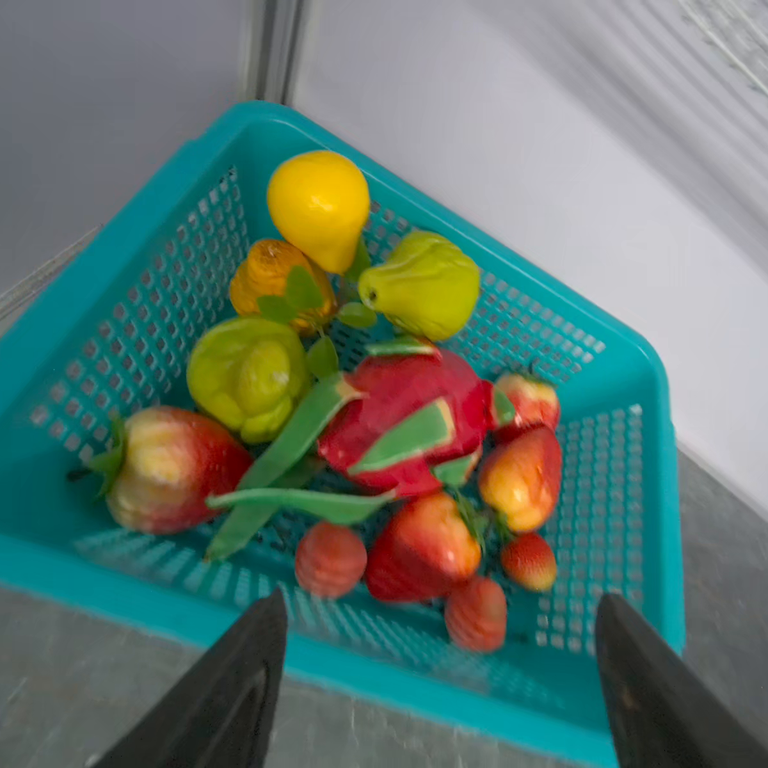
Operator: If you packed items into a bag while scanning the picture left to right, would the red dragon fruit at <406, 426> go in after the fake fruits?
Robot: yes
Operator: If the wrist camera were remounted upside down, on which side of the fake fruits would the gripper show up in its photos, right or left?
Robot: left
Operator: Sweeping your eyes across from the left edge, would the teal basket at <665, 466> be seen after or before the midpoint?
Robot: after
